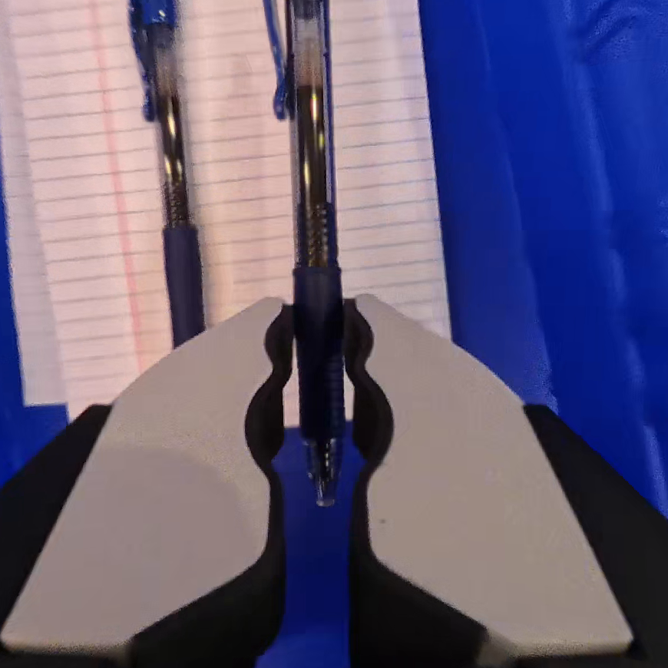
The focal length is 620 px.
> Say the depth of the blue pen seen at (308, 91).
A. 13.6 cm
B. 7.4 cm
A. 13.6 cm
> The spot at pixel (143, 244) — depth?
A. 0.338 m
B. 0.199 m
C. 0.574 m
B. 0.199 m
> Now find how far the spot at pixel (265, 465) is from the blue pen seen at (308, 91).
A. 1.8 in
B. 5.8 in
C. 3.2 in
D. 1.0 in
C. 3.2 in
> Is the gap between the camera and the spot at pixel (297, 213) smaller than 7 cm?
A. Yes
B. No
B. No
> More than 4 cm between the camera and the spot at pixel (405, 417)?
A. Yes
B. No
A. Yes
